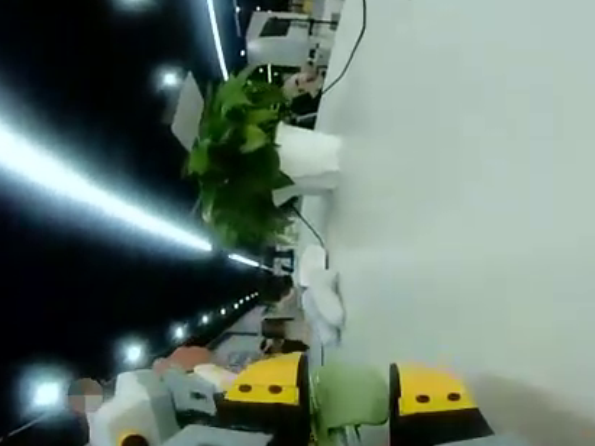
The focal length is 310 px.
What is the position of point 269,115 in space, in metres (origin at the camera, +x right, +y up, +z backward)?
(-0.053, 0.186, -0.515)

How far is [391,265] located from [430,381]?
178 mm

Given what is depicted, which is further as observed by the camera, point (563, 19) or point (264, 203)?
point (264, 203)

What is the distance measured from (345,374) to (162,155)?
162.31 inches

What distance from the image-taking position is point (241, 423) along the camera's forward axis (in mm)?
67

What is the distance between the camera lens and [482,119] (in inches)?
4.80

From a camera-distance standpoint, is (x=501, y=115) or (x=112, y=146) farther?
(x=112, y=146)

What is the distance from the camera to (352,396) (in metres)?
0.095

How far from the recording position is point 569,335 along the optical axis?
0.063 metres

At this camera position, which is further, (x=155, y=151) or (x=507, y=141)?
(x=155, y=151)

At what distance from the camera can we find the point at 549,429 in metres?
0.059

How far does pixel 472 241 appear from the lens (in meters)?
0.129

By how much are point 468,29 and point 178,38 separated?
4.339m

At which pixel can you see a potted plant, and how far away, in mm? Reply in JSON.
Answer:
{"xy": [243, 170], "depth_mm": 536}

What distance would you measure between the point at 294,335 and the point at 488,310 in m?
1.159

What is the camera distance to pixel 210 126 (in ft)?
1.653

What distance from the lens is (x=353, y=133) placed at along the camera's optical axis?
48.6 centimetres

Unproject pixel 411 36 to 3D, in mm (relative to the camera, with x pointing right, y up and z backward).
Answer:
(94, 167, -223)
